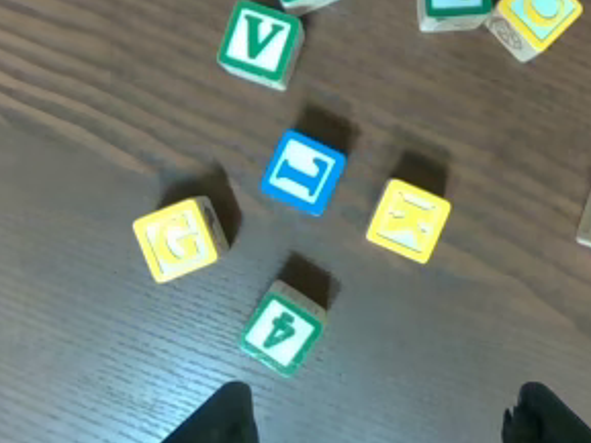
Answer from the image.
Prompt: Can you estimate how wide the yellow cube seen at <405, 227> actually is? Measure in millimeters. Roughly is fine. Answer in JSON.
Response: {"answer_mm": 30}

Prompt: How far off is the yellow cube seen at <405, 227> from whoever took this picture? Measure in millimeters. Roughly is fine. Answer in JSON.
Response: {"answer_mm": 299}

